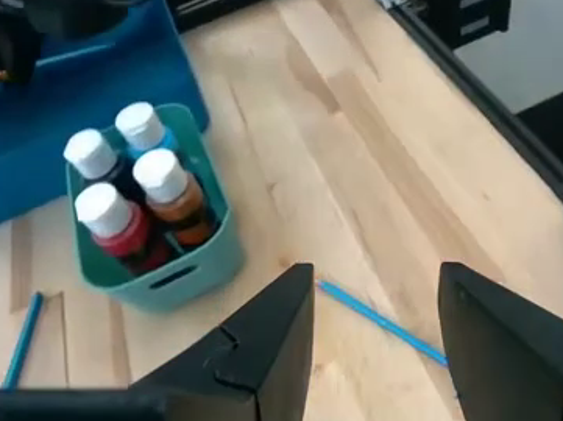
Measured in the wrist cam image, the blue brush seen at (368, 314)'s vertical distance from the end effector's aim line is 0.130 m down.
The scene depth at the blue brush seen at (368, 314) is 0.328 m.
